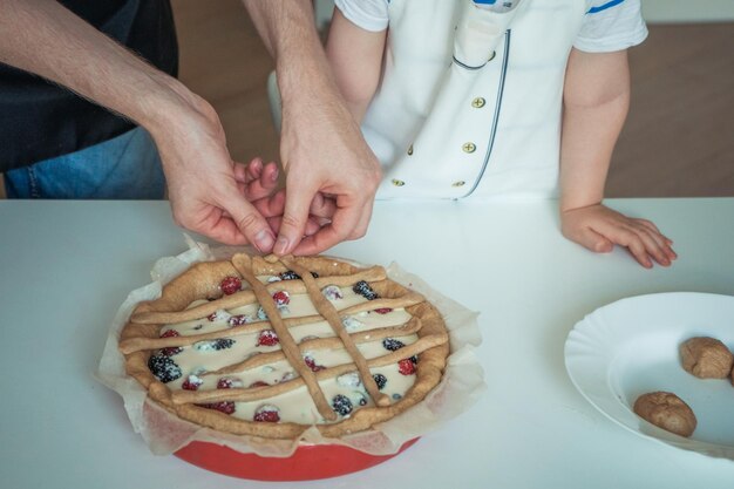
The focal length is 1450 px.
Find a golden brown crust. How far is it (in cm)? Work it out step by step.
Pixel: (270, 266)
Edge pixels: (122, 337), (446, 341)
Apparent size = √((446 − 122)² + (341 − 337)²) = 324 px
Actual size ≈ 26.7 cm
Depth = focal length × actual size ÷ apparent size = 1450 × 26.7 ÷ 324 = 119.5 cm
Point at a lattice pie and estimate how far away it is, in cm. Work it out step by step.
Pixel: (286, 346)
Edge pixels: (120, 344), (448, 348)
Apparent size = √((448 − 120)² + (348 − 344)²) = 328 px
Actual size ≈ 26.8 cm
Depth = focal length × actual size ÷ apparent size = 1450 × 26.8 ÷ 328 = 118.5 cm
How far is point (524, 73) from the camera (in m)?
1.503
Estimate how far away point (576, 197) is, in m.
1.475
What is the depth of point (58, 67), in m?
1.245
